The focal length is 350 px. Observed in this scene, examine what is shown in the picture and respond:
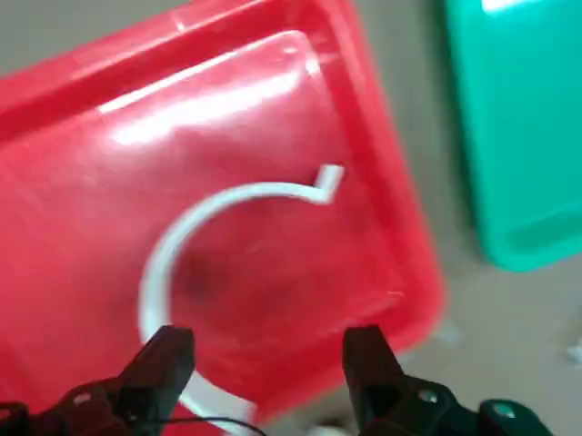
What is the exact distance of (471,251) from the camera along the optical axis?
0.290 meters

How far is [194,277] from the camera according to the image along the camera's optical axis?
0.816ft

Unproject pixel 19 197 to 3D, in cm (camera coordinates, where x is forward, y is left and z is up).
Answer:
(21.5, 16.9, 1.5)

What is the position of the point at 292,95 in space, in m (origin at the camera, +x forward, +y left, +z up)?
(0.232, 0.001, 0.083)

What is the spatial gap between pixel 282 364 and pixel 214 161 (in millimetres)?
163

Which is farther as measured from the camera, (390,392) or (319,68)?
(319,68)

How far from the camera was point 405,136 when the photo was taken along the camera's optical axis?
25.5 centimetres

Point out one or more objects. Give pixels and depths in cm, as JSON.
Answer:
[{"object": "red tray", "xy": [91, 181], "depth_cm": 22.1}, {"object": "green tray", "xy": [517, 118], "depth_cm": 26.8}, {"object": "larger white drain pipe clamp", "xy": [183, 235], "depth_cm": 21.8}]

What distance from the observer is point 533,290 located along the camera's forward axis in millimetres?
313

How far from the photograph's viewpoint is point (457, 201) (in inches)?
10.90

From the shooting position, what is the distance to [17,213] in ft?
0.712

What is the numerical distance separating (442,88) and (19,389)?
36.6 centimetres

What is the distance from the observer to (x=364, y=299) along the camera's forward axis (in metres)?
0.280

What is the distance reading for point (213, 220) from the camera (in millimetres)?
242

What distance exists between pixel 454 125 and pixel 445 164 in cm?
2.9

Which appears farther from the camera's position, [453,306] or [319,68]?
[453,306]

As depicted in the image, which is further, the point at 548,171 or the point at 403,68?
the point at 548,171

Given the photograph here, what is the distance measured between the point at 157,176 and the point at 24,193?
0.080 metres
